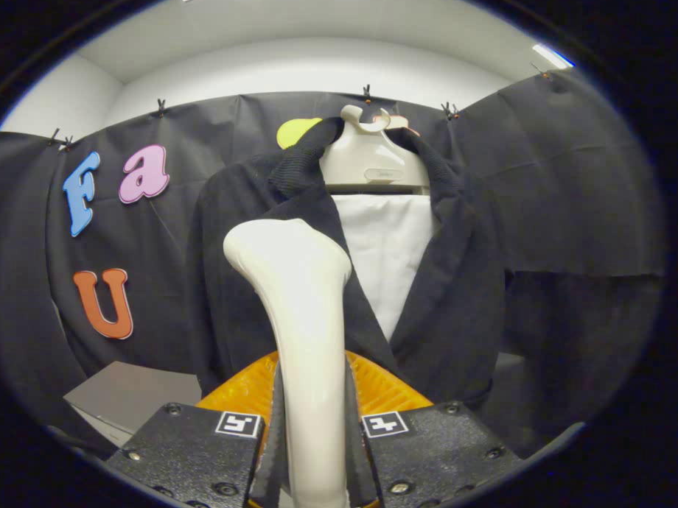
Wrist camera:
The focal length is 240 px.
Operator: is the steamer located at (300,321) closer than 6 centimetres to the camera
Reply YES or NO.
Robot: NO
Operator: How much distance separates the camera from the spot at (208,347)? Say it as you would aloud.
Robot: twenty-three centimetres
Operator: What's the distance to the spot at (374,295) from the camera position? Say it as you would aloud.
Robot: twenty-three centimetres
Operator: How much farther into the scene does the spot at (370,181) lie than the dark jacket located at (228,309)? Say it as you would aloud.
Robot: five centimetres
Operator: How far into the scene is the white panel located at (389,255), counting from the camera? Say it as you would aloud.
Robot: twenty-four centimetres
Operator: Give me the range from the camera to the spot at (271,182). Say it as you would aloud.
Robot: twenty-two centimetres
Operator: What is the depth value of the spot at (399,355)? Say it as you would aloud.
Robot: twenty-two centimetres
